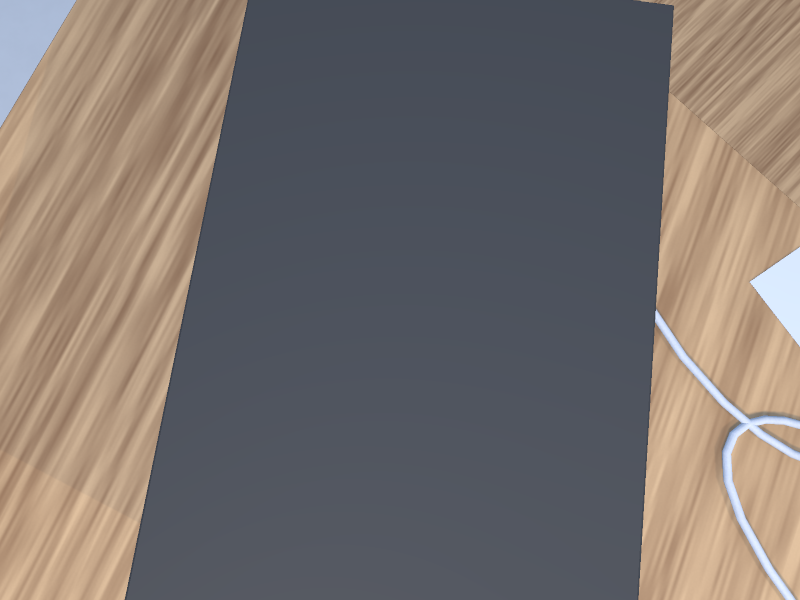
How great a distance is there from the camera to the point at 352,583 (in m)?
0.160

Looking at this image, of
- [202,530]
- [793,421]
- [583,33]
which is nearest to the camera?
[202,530]

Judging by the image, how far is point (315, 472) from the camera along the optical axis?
16.5 centimetres

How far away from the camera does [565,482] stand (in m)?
0.165

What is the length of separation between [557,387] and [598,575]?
0.052 meters

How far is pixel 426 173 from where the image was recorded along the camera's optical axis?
0.181 metres

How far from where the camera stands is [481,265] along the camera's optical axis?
17.6 cm

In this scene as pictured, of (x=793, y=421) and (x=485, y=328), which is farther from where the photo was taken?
(x=793, y=421)

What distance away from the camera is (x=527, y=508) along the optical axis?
0.164 m

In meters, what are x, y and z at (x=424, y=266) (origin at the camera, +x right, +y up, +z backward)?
(0.007, 0.010, -0.176)

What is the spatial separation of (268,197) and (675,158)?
189mm

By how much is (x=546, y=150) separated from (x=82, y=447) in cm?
21.4

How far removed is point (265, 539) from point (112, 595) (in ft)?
0.374

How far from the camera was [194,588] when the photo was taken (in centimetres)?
15.9

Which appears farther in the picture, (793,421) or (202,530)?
(793,421)

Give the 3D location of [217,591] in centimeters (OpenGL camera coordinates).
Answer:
(-5.0, -7.9, -15.9)

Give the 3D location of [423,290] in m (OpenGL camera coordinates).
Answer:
(0.007, 0.003, -0.174)

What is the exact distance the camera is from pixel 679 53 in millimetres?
274

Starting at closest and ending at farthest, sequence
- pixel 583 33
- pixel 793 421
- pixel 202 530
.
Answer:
1. pixel 202 530
2. pixel 583 33
3. pixel 793 421

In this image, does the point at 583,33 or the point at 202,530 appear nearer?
the point at 202,530

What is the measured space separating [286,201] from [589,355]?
0.333 feet

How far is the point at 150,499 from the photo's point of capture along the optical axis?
16.3 cm

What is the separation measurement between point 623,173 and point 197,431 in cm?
14.9
